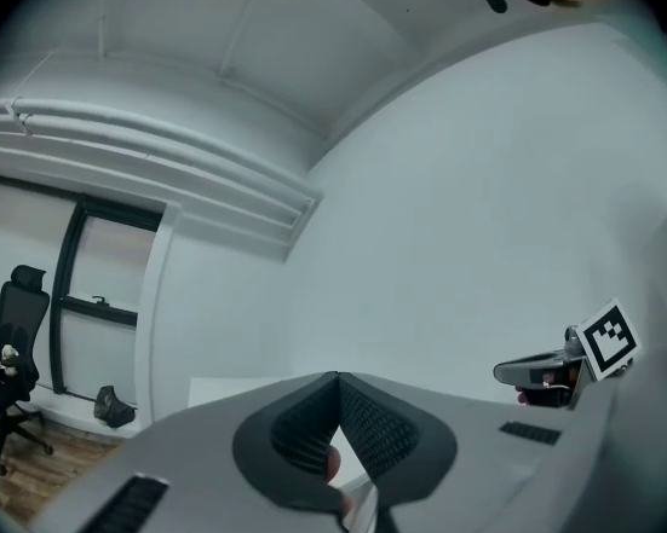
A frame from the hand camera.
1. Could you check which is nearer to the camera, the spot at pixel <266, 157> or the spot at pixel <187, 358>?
spot at pixel <187, 358>
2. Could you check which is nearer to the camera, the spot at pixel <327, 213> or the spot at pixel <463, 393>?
spot at pixel <463, 393>
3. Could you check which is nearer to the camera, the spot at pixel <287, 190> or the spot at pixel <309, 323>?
spot at pixel <309, 323>
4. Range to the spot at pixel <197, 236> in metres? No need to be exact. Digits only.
1.2
